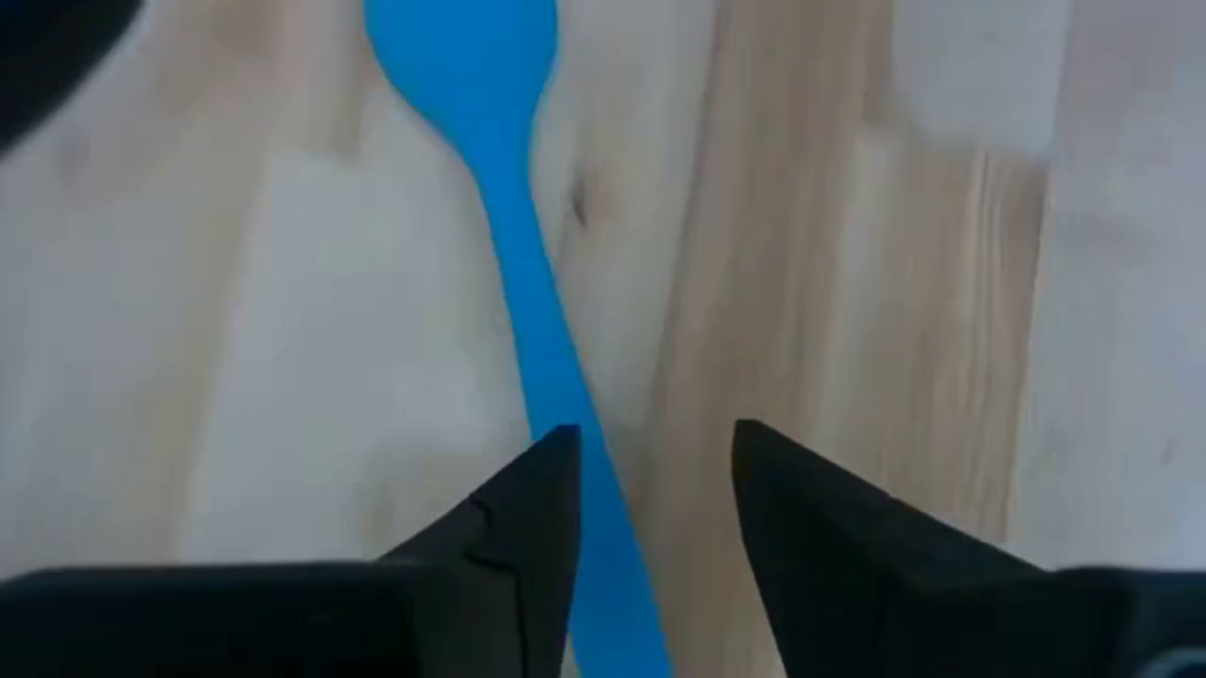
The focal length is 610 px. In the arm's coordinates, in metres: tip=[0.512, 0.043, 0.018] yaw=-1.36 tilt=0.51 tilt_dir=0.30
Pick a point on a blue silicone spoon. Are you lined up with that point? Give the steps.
Blue silicone spoon: pixel (494, 209)
Where the gripper would land: (659, 450)
Gap right in the image ≈ -0.037 m
Gap up in the image ≈ 0.054 m
Image right, in the arm's axes = (cos(yaw), sin(yaw)) = (cos(-1.36), sin(-1.36)) = (0.209, -0.978)
Image up, in the arm's axes = (-sin(yaw), cos(yaw)) = (0.978, 0.209)
Move = gap right · image right + gap up · image up = -0.037 · (0.209, -0.978) + 0.054 · (0.978, 0.209) = (0.045, 0.047) m
Goal = tip + move = (0.512, 0.043) + (0.045, 0.047) = (0.557, 0.090) m
Length of the move = √(0.045² + 0.047²) = 0.065 m
Lined up (within 0.02 m)? 0.065 ≥ 0.02, so no
